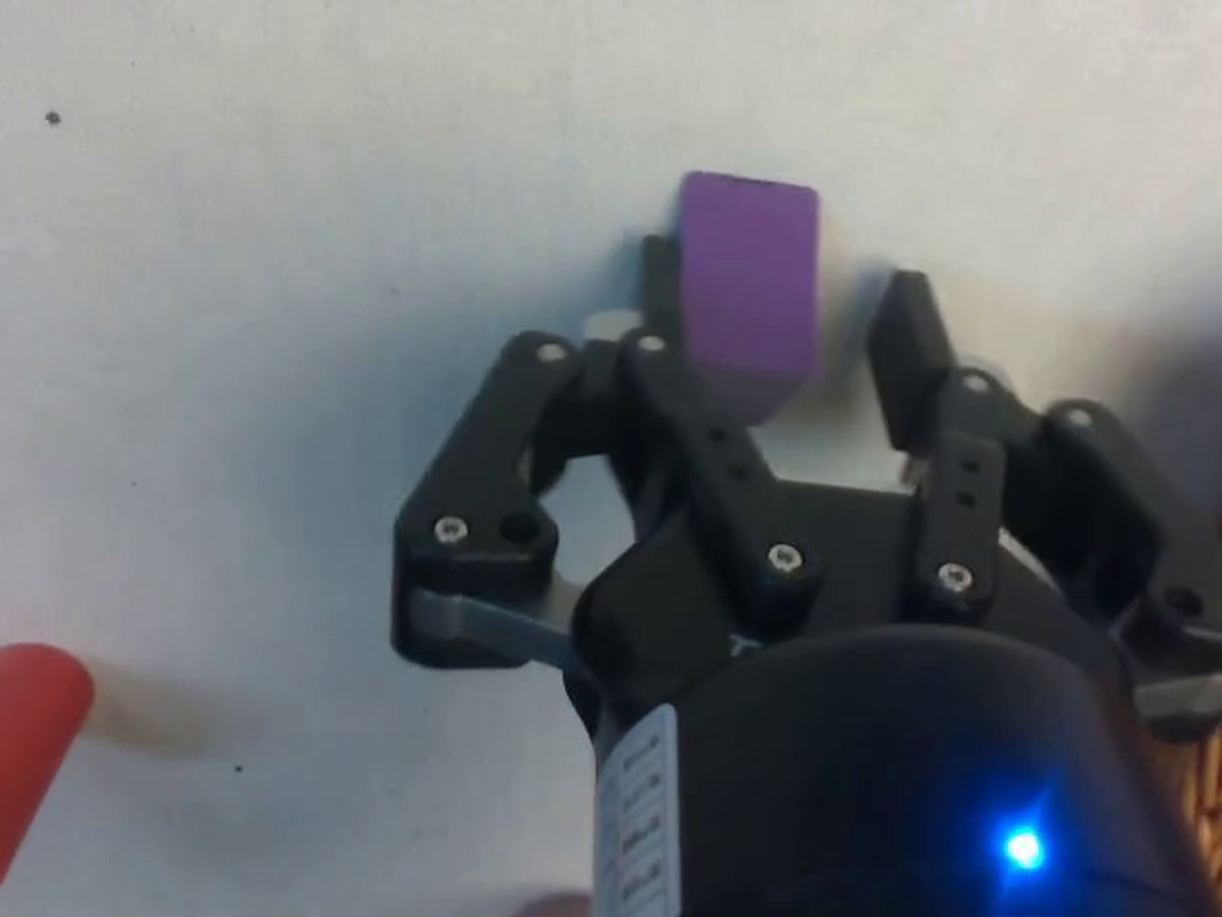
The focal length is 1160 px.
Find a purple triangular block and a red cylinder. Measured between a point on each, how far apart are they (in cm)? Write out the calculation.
Purple triangular block: at (749, 268), depth ≈ 23.3 cm
Red cylinder: at (29, 734), depth ≈ 28.4 cm
Difference across the image ≈ 19.9 cm
Depth difference = 28.4 - 23.3 = 5.1 cm
Distance = √(difference across the image² + depth difference²) = √(19.9² + 5.1²) = 20.5 cm
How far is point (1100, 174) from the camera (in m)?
0.246
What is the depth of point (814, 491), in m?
0.156
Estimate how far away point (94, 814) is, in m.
0.342
